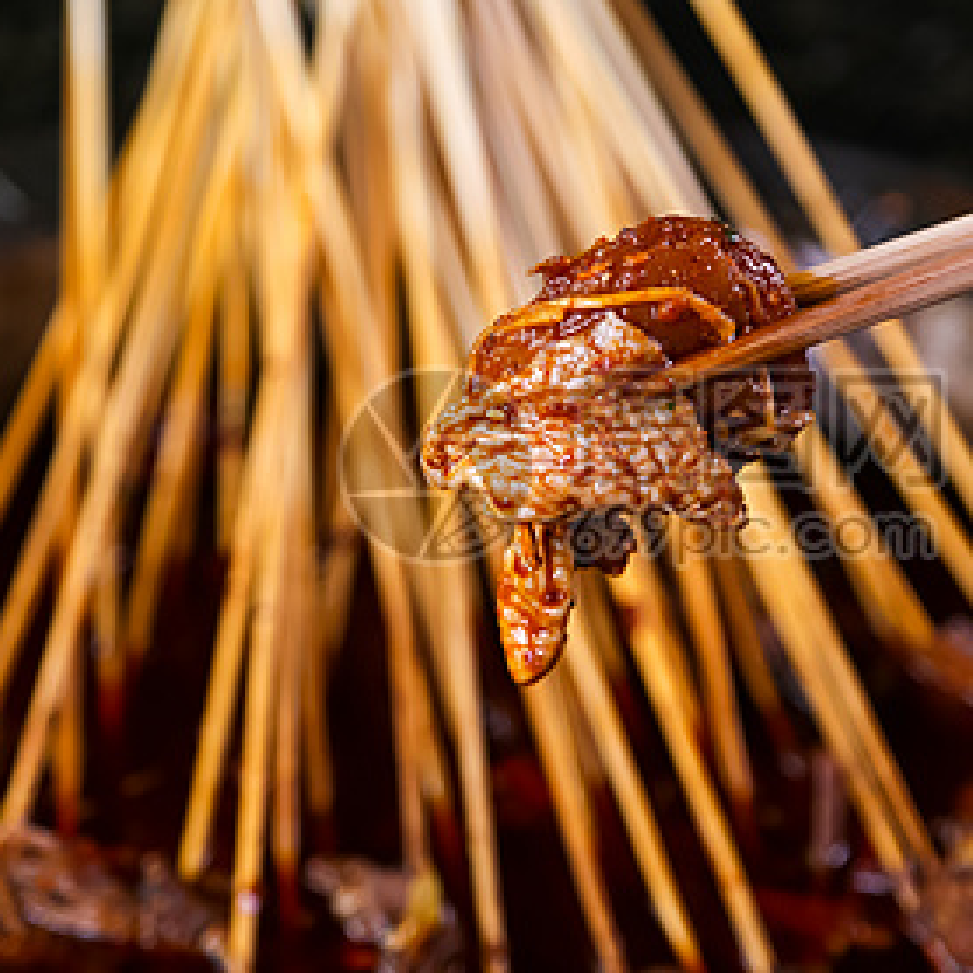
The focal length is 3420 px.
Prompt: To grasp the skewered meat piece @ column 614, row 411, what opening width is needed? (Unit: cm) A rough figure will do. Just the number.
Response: 4

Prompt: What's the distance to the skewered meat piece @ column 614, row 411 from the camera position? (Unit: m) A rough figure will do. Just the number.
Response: 0.41

